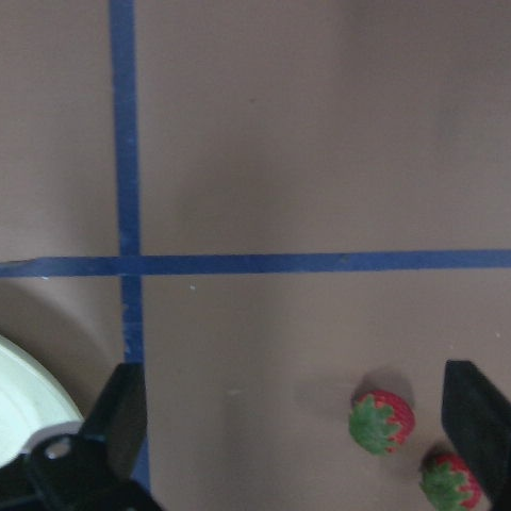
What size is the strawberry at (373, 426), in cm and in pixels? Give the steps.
Actual span: about 3.2 cm
Endpoints: (357, 442), (402, 398)
Apparent span = sqrt((402 - 357)^2 + (442 - 398)^2) = 63 px
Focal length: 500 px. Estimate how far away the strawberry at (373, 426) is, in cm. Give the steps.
Depth = focal length * actual span / apparent span = 500 * 3.2 / 63 = 25.4 cm
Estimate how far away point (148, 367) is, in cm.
24.9
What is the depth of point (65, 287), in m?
0.230
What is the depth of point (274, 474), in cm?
28.2
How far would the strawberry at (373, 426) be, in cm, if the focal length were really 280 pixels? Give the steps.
Depth = focal length * actual span / apparent span = 280 * 3.2 / 63 = 14.2 cm
